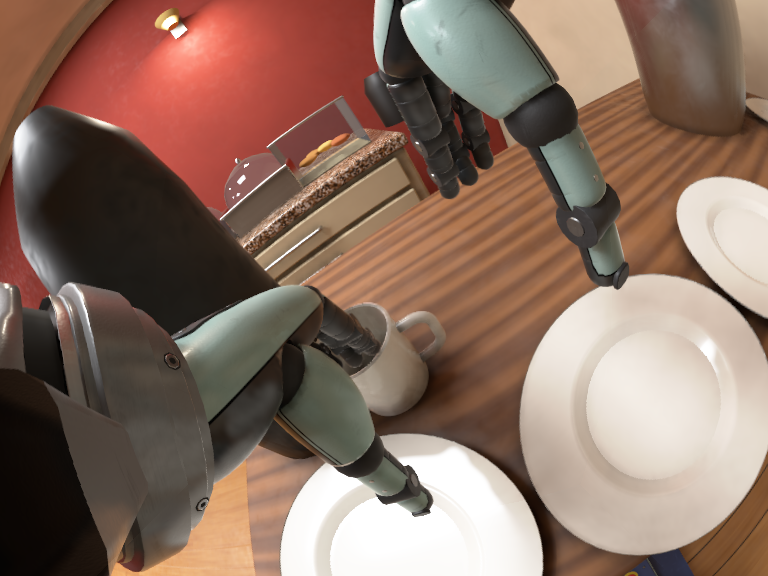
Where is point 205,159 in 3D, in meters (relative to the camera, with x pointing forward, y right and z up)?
(1.594, -1.222, 0.880)

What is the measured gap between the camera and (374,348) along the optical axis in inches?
8.09

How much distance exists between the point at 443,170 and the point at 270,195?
3.381 feet

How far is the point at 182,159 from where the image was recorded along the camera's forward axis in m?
1.532

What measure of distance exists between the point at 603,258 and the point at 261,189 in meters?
1.132

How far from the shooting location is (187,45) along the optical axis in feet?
3.639

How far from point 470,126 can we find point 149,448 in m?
0.195

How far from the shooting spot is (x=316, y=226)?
1.027 m

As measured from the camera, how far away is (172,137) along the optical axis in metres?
1.424

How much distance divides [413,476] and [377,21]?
18.6 centimetres

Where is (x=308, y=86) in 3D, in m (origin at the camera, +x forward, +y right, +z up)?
(1.550, -0.497, 1.327)

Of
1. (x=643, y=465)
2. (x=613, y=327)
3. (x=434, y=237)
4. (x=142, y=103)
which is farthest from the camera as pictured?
(x=142, y=103)

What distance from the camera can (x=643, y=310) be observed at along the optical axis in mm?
201

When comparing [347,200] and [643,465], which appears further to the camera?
[347,200]

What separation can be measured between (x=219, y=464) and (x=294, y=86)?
2079mm

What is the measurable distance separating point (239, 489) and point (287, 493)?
1.642 meters

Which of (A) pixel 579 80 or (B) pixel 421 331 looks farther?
(A) pixel 579 80

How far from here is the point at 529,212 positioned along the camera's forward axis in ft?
1.311

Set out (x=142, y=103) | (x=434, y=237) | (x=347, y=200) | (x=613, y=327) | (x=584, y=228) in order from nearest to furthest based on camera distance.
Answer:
(x=584, y=228)
(x=613, y=327)
(x=434, y=237)
(x=347, y=200)
(x=142, y=103)

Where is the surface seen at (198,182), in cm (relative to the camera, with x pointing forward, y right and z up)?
(165.8, -130.1, 74.0)

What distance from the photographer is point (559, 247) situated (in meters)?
0.327

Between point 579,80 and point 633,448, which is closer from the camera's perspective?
point 633,448

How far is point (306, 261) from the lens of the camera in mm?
1096
